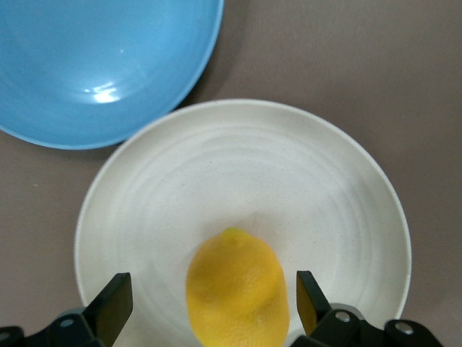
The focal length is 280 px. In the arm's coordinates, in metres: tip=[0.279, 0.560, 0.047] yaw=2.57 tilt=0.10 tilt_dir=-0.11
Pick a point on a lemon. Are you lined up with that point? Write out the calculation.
Lemon: pixel (238, 296)
Where the gripper would land: (214, 276)
Error right in the image ≈ 0.016 m
Error up in the image ≈ -0.002 m
Image right, in the arm's axes = (cos(yaw), sin(yaw)) = (cos(2.57), sin(2.57)) = (-0.841, 0.541)
Image up, in the arm's axes = (-sin(yaw), cos(yaw)) = (-0.541, -0.841)
Move = error right * image right + error up * image up = 0.016 * (-0.841, 0.541) + (-0.002) * (-0.541, -0.841) = (-0.012, 0.010) m
New position = tip + move = (0.279, 0.560) + (-0.012, 0.010) = (0.267, 0.570) m
Length of the move = sqrt((-0.012)^2 + 0.010^2) = 0.016 m
Lined up (within 0.02 m)? 0.016 < 0.02, so yes
